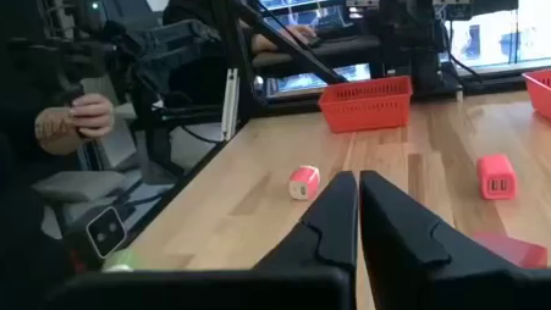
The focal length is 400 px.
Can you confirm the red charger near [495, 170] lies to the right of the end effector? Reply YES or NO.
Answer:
YES.
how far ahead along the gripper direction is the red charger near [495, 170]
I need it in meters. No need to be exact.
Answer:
Approximately 0.27 meters.
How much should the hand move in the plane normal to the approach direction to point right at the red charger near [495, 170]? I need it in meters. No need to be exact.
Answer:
Right by 0.17 meters, then down by 0.14 meters.
